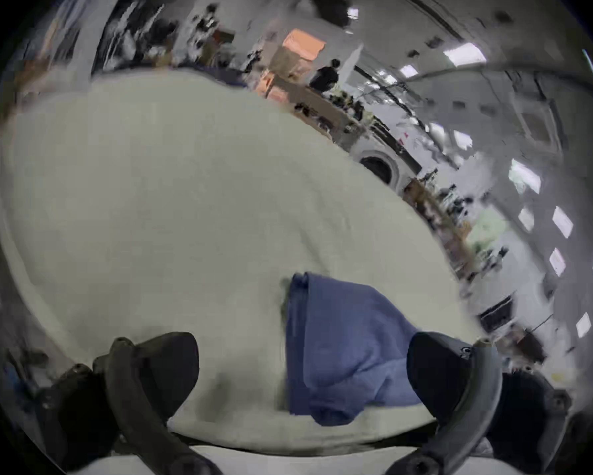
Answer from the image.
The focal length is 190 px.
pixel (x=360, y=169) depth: 770 mm
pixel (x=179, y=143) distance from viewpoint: 217 mm
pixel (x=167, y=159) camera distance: 188 mm
